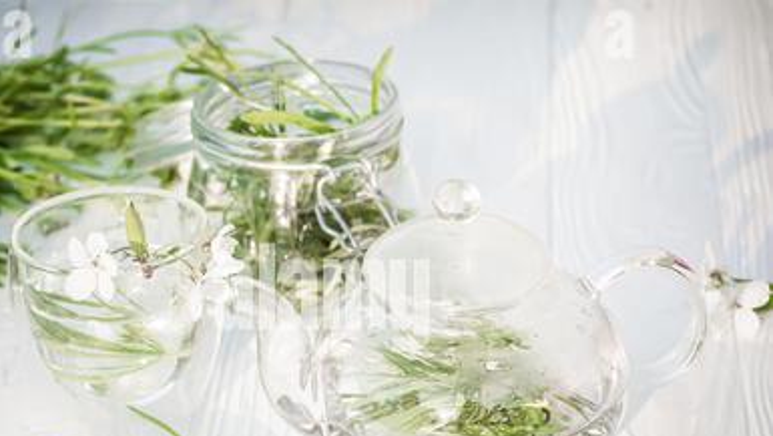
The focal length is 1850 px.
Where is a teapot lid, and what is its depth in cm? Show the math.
Location: (456, 256)
Edge pixels: (364, 262), (545, 254)
Size in the image = sqrt((545 - 364)**2 + (262 - 254)**2) = 181 px
Physical size ~ 7.3 cm
Distance = focal length * physical size / size in the image = 1850 * 7.3 / 181 = 74.6 cm
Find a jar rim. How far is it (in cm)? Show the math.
Location: (294, 139)
Edge pixels: (191, 121), (398, 105)
Size in the image = sqrt((398 - 191)**2 + (121 - 105)**2) = 208 px
Physical size ~ 9.8 cm
Distance = focal length * physical size / size in the image = 1850 * 9.8 / 208 = 87.2 cm
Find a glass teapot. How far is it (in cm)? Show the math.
Location: (462, 358)
Edge pixels: (262, 370), (699, 346)
Size in the image = sqrt((699 - 262)**2 + (370 - 346)**2) = 438 px
Physical size ~ 18.0 cm
Distance = focal length * physical size / size in the image = 1850 * 18.0 / 438 = 76.0 cm
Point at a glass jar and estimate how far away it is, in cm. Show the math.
Location: (302, 179)
Edge pixels: (221, 85), (360, 254)
Size in the image = sqrt((360 - 221)**2 + (254 - 85)**2) = 219 px
Physical size ~ 10.3 cm
Distance = focal length * physical size / size in the image = 1850 * 10.3 / 219 = 87.0 cm
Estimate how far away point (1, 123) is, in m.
1.058
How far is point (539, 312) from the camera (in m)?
0.773
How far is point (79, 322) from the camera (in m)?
0.811
